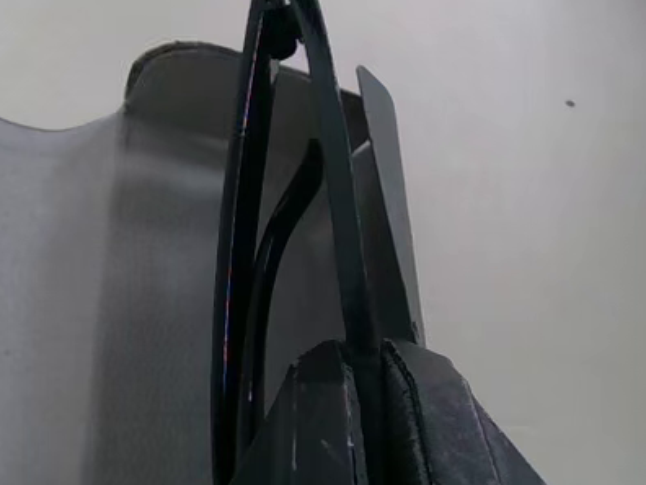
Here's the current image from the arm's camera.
[INFO] camera depth of the point at (459, 409): 7.1 centimetres
[INFO] foreground pick, the point at (548, 115) vs the point at (493, 366): The point at (493, 366)
[INFO] the point at (418, 350)/the point at (446, 191) farther from lens: The point at (446, 191)
[INFO] the point at (150, 178) distance from lens: 14.6 centimetres
[INFO] the point at (599, 36) depth from viewpoint: 21.6 centimetres
